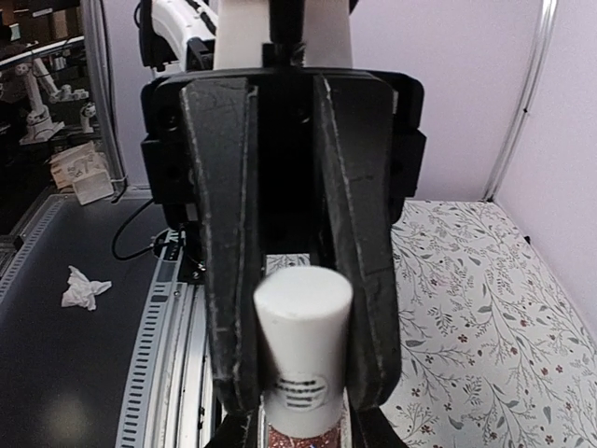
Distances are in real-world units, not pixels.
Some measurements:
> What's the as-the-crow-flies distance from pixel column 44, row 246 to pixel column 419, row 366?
Estimated: 768 millimetres.
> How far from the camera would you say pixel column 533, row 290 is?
Maybe 537 millimetres.
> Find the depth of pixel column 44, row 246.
543 millimetres, roughly.
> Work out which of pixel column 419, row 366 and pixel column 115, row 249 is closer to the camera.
Pixel column 419, row 366 is the nearer one.
